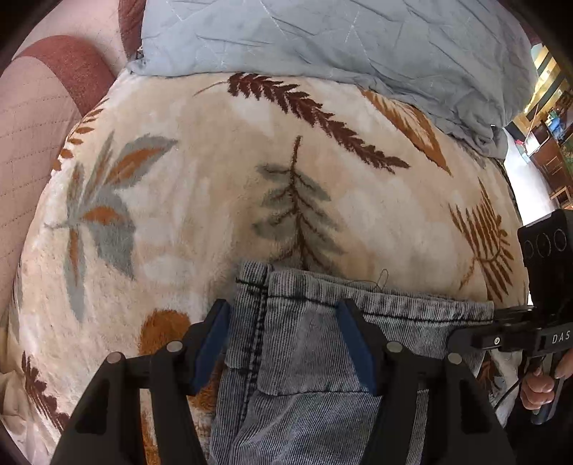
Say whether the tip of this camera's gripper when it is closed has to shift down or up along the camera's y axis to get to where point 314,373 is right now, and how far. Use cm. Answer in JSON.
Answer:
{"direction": "down", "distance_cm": 3.4}

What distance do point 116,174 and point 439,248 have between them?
0.266 m

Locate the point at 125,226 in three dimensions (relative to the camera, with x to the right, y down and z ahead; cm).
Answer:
(-11.2, -1.4, 12.7)

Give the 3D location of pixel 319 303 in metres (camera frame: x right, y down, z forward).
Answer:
(0.019, 0.029, 0.109)

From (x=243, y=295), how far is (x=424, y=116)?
303 millimetres

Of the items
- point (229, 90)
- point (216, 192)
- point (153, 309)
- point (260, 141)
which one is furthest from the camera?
point (229, 90)

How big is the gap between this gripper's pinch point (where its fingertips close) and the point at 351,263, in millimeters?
50

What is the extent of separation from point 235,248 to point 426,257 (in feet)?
0.429

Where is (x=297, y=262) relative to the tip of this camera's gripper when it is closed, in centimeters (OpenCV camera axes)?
(0.9, -2.5, 0.0)

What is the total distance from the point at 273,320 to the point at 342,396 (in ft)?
0.210

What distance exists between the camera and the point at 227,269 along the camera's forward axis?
0.125 m

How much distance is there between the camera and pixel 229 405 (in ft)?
0.311

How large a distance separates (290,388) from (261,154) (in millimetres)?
157

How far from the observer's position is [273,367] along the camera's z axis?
0.100 m

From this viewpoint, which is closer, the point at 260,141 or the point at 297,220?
the point at 297,220

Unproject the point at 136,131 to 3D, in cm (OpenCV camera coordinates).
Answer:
(-14.2, -11.1, 15.7)

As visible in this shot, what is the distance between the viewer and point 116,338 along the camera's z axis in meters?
0.104

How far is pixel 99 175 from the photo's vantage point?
13.9 centimetres

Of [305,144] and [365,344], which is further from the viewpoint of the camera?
[305,144]

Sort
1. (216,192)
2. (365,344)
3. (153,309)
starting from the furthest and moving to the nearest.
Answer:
1. (216,192)
2. (153,309)
3. (365,344)

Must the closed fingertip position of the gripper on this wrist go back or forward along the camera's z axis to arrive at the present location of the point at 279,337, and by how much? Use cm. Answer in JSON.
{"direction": "back", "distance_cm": 2.8}

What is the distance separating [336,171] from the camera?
0.158 m

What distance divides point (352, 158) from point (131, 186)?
18.0 centimetres

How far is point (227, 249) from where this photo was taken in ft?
0.421

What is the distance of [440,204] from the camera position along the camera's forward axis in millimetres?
163

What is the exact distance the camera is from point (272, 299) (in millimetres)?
106

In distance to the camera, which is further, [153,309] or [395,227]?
[395,227]
